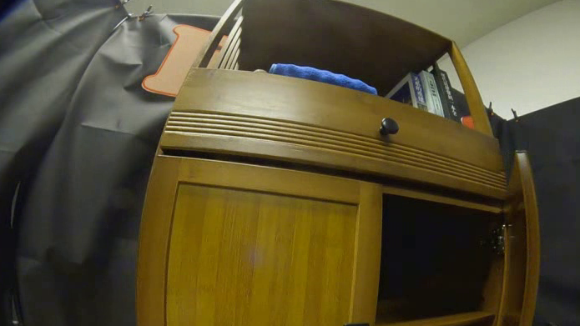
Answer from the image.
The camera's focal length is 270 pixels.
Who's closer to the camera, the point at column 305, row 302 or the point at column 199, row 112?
the point at column 305, row 302

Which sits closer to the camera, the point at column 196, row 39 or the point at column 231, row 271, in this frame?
the point at column 231, row 271

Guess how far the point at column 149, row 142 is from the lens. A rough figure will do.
0.61 m

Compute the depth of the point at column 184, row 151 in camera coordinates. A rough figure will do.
0.29 m

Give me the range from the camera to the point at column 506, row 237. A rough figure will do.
0.32 m

